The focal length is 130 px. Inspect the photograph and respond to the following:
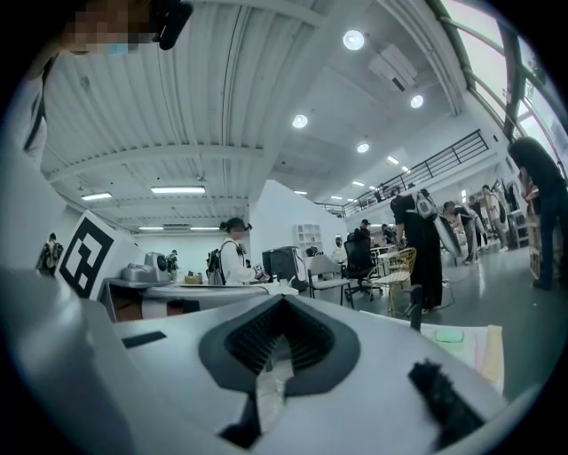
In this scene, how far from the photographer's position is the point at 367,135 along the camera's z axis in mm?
4748

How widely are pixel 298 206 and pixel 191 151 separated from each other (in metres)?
3.593

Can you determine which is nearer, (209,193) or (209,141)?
(209,141)

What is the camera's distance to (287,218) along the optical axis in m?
4.224

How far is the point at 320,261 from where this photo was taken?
1.837 m

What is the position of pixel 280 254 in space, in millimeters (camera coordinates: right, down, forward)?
(-143, 552, 2817)

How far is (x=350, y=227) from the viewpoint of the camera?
656.7 cm

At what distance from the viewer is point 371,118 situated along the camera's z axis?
153.09 inches

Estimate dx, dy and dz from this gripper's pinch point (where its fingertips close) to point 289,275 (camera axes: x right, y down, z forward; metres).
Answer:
(0.071, 0.918, 2.609)

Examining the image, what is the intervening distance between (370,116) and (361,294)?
616.2 centimetres

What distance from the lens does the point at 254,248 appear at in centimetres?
310.3

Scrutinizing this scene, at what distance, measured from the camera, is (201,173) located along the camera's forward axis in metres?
2.306

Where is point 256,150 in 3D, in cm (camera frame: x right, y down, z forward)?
(-48.4, -127.2, 196.6)

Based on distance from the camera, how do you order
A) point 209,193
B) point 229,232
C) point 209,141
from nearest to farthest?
point 229,232, point 209,141, point 209,193

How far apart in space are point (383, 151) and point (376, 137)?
0.745 meters

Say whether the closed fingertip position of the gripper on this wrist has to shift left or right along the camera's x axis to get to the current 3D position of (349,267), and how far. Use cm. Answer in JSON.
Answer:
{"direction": "right", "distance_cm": 115.5}

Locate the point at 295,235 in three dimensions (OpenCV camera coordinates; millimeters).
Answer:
(290, 197, 4149)

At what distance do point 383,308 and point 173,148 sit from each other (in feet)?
11.924

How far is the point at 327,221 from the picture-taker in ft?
16.777

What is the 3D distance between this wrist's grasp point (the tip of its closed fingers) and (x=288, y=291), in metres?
1.241

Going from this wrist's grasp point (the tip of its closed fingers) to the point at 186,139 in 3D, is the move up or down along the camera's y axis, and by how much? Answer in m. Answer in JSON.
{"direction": "up", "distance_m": 1.372}

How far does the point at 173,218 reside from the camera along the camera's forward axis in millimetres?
3909

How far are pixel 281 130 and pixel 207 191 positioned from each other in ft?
7.793

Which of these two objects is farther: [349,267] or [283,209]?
[283,209]

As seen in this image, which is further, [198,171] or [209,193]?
[209,193]

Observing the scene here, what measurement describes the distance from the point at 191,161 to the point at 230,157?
2.687 feet

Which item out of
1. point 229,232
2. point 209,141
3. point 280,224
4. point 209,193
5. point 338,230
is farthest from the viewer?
point 338,230
